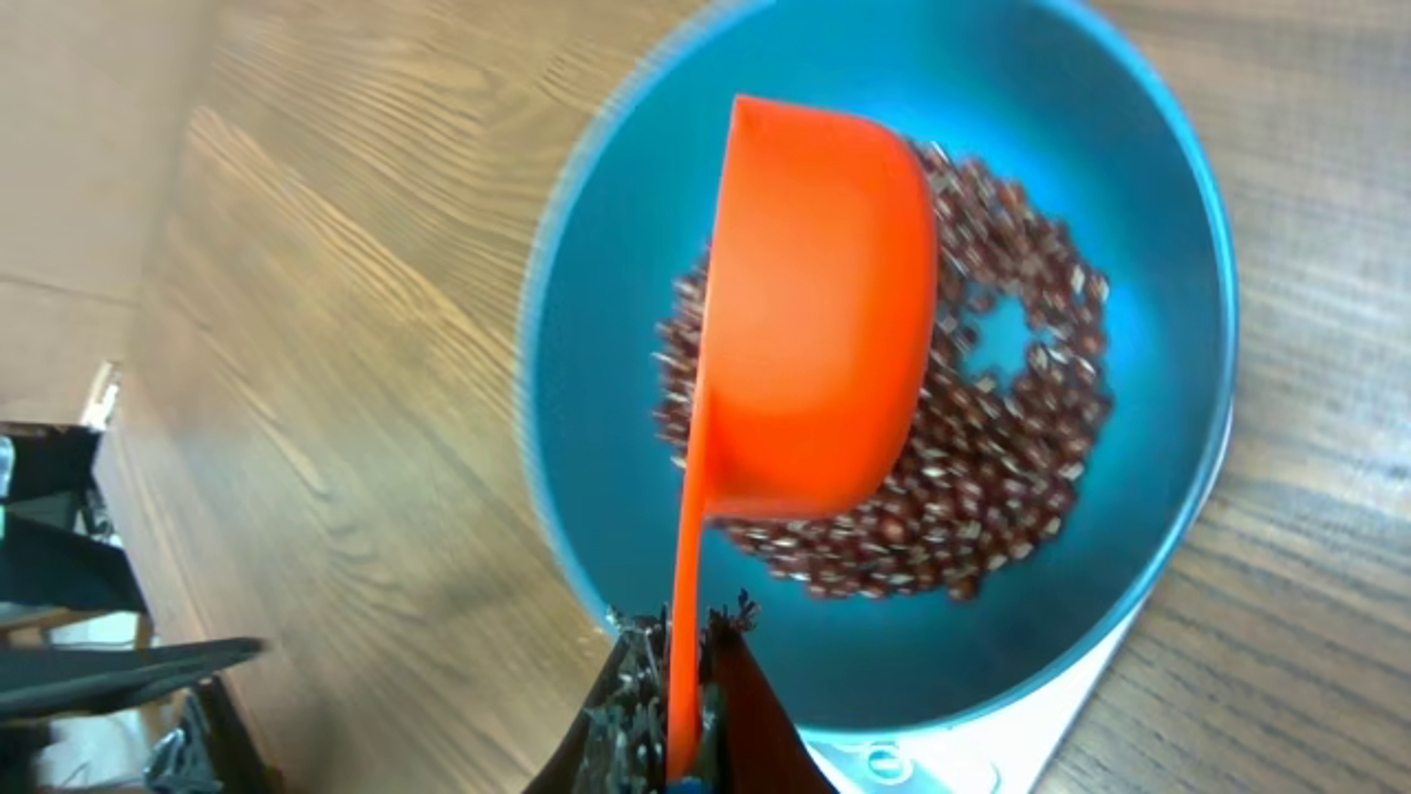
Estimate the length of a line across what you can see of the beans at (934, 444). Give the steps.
True span ≈ 11.1 cm
Endpoints: (855, 596), (1051, 221)
Span in pixels = √((1051 - 855)² + (596 - 221)²) = 423 px
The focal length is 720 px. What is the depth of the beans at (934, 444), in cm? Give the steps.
Depth = focal length × true span / span in pixels = 720 × 11.1 / 423 = 18.9 cm
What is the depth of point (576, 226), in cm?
20.5
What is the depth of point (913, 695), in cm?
14.6
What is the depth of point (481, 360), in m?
0.386
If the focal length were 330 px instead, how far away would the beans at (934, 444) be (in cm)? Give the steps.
Depth = focal length × true span / span in pixels = 330 × 11.1 / 423 = 8.7 cm
